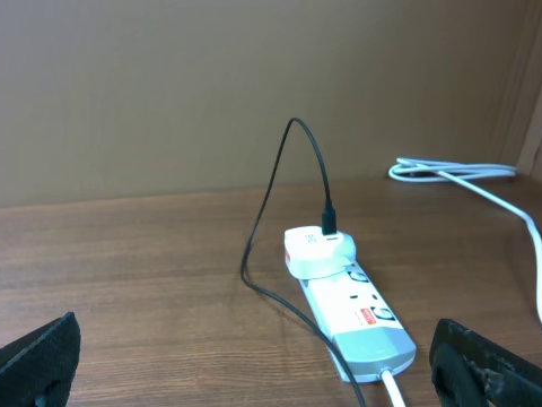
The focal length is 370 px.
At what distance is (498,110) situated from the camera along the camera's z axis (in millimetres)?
646

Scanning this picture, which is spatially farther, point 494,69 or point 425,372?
point 494,69

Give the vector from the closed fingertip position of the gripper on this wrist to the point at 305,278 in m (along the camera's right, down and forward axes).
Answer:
(0.039, 0.041, 0.275)

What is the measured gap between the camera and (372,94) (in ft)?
1.99

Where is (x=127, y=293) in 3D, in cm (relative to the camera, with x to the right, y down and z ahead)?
(-15.8, 9.8, 39.4)

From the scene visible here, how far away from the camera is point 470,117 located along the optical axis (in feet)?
2.12

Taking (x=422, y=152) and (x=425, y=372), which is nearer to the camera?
(x=425, y=372)

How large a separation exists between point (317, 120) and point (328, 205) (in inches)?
10.71

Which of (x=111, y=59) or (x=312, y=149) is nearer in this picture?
(x=111, y=59)

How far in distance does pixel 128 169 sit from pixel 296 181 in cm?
29.0

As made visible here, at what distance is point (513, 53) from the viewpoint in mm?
605

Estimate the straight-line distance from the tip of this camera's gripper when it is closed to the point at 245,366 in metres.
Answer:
0.24

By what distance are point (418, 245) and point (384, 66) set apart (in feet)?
0.97

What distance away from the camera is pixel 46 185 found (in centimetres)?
60.0

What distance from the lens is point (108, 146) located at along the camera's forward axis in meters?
0.58

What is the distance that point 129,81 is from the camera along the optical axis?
1.795ft

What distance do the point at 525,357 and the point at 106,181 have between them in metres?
0.60

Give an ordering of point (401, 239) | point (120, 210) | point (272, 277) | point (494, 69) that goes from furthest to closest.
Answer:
point (494, 69), point (120, 210), point (401, 239), point (272, 277)

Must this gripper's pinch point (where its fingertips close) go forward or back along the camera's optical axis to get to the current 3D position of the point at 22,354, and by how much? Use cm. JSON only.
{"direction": "back", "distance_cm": 2.5}

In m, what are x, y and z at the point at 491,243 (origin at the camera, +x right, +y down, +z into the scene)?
(0.277, 0.051, 0.470)

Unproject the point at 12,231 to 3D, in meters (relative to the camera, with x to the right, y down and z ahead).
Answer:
(-0.382, 0.041, 0.523)

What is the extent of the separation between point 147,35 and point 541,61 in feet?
2.07

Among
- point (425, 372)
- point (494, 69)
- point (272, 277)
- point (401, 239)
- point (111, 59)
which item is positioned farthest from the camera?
point (494, 69)

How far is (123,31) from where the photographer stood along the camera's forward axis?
51.6cm

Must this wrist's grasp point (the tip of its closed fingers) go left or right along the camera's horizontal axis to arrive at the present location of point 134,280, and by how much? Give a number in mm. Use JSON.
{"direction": "left", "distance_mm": 151}

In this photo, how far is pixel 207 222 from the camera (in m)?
0.53

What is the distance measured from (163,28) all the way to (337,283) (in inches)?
16.89
